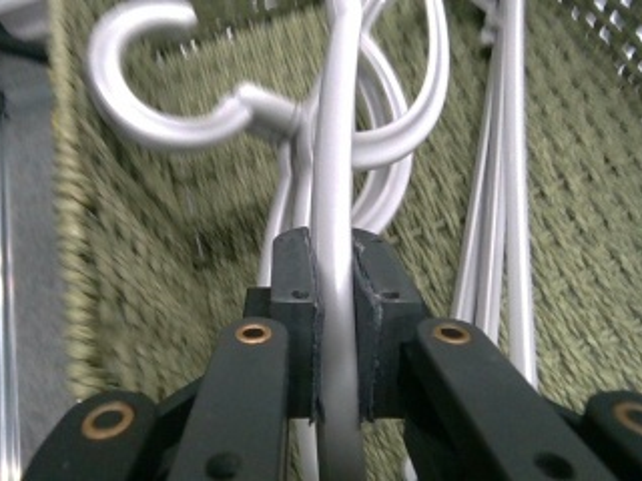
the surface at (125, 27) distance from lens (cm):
16
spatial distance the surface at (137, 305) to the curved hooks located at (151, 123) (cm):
7
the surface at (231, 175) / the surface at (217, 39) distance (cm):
11
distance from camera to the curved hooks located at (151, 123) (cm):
15
